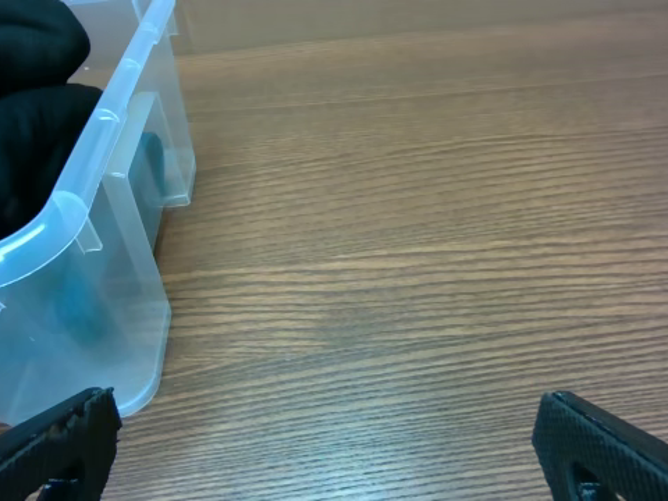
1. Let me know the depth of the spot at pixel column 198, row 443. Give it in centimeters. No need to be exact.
23 cm.
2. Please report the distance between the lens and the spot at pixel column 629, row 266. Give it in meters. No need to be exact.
0.29 m.
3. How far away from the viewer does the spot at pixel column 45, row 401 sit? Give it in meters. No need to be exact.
0.22 m.
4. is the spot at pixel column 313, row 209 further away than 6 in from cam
Yes.
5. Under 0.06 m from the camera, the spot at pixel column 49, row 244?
No.
